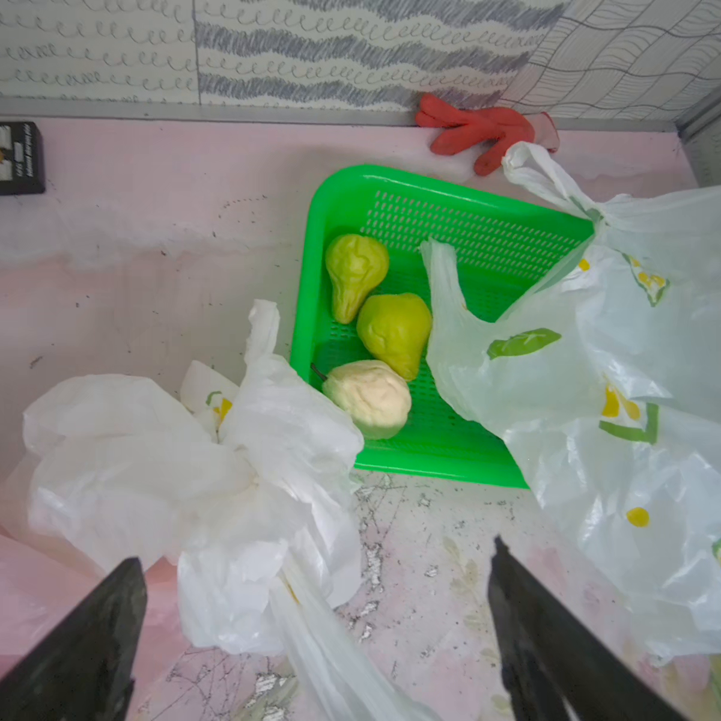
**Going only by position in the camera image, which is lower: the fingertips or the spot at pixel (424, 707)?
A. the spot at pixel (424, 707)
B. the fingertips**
A

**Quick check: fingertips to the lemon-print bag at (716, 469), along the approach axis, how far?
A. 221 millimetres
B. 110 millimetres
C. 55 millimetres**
B

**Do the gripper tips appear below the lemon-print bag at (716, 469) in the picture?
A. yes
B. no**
A

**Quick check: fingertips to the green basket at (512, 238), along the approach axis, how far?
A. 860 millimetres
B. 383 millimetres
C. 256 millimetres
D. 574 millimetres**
B

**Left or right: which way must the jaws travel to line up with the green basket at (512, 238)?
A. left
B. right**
B

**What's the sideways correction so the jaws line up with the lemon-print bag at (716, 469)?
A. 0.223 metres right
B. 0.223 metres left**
A

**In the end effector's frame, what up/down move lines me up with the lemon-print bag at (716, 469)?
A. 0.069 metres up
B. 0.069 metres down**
B

